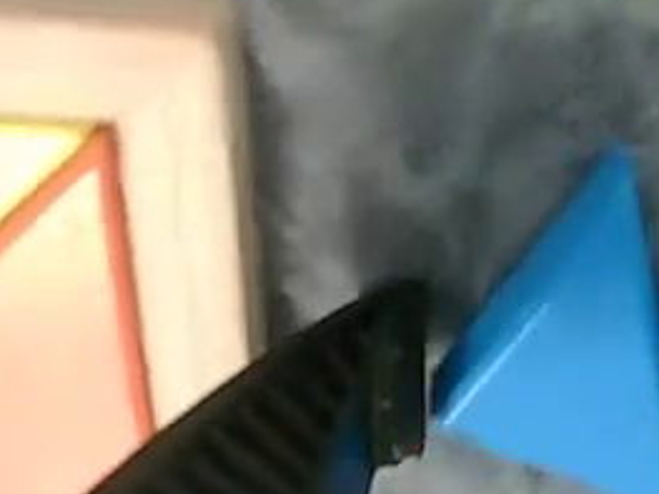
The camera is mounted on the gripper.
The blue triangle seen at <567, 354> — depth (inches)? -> 4.1
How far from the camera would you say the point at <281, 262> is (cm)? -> 10.9
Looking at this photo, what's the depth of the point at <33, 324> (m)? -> 0.111
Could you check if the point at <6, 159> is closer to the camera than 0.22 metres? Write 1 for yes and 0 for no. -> 1
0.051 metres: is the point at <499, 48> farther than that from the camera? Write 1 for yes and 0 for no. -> 1
